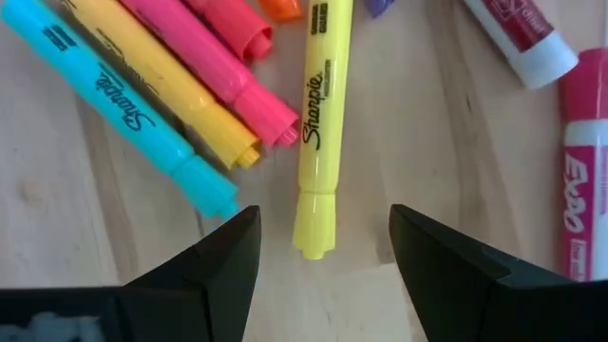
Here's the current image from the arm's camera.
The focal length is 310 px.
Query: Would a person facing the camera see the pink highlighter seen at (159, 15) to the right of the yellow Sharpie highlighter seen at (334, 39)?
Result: yes
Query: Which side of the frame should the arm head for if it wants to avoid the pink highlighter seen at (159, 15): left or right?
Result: right
